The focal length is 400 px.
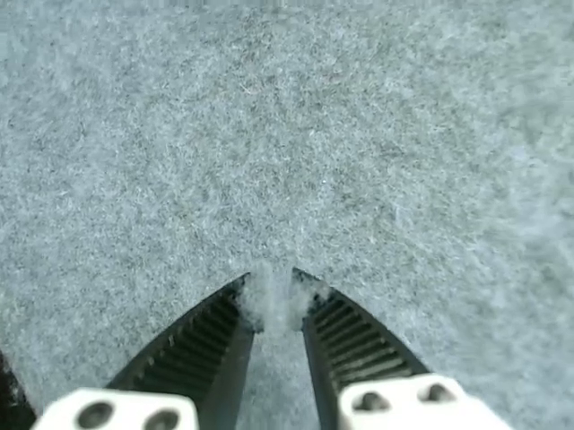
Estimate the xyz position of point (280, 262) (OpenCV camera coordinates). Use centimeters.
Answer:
(-0.2, 1.7, 14.2)

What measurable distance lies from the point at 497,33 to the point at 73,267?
0.584 feet

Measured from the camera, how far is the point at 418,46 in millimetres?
143

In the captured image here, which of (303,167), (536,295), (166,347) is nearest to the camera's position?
(166,347)

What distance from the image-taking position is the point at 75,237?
16.3 centimetres

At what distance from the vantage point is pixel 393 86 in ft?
0.470

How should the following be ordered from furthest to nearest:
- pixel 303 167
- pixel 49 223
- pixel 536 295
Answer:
pixel 49 223 → pixel 303 167 → pixel 536 295

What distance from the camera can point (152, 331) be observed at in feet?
0.490

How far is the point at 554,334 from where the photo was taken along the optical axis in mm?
121

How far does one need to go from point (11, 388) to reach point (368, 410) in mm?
153

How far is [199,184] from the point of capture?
155 millimetres

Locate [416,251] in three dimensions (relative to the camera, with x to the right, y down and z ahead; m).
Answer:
(0.042, 0.012, 0.133)

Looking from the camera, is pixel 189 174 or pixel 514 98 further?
pixel 189 174

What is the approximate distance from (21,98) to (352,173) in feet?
0.502

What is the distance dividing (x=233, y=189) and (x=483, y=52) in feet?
0.324

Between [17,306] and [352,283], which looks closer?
[352,283]

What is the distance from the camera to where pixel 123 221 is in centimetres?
16.0

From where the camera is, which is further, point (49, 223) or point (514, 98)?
point (49, 223)

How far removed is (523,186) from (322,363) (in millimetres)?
88

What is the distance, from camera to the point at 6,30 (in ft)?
0.632

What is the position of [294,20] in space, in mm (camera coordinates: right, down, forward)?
(3, -75, 157)

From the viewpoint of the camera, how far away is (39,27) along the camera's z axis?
18.8cm

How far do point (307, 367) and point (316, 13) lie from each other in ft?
0.423
